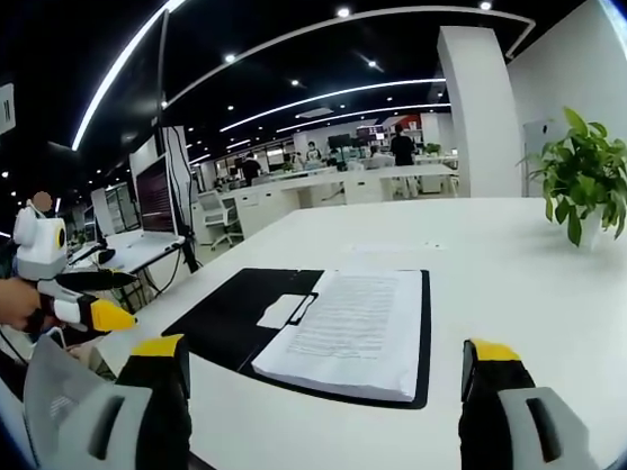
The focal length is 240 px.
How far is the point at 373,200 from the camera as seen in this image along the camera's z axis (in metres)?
2.441

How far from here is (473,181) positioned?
7.269 ft

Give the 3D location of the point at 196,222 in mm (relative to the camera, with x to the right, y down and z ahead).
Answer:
(-1875, -215, 3485)

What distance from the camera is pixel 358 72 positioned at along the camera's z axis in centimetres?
392.9

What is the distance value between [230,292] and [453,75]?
10.104 ft

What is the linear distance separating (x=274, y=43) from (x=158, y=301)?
10.168 ft

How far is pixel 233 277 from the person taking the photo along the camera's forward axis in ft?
2.027

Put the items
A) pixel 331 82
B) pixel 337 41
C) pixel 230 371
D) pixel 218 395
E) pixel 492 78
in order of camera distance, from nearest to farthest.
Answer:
1. pixel 218 395
2. pixel 230 371
3. pixel 492 78
4. pixel 337 41
5. pixel 331 82

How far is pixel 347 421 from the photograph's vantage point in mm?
195

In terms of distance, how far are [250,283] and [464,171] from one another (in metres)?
2.867

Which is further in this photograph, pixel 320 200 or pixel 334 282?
pixel 320 200

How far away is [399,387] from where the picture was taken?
0.680 feet

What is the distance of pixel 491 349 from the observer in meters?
0.071

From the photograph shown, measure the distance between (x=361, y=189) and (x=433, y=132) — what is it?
465.9cm

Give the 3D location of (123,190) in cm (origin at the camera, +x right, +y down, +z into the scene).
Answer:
(-464.8, -111.6, 436.0)

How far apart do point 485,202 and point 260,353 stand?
1047 millimetres

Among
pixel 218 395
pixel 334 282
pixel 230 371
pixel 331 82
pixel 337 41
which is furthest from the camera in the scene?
pixel 331 82

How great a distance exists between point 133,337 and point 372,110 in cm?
653.5

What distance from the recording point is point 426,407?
0.605ft

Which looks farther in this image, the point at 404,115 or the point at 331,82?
the point at 404,115

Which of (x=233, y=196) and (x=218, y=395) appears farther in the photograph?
(x=233, y=196)

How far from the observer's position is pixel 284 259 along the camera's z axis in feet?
2.225

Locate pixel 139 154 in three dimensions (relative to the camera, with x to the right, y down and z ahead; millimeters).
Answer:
(-3616, -1683, 3741)
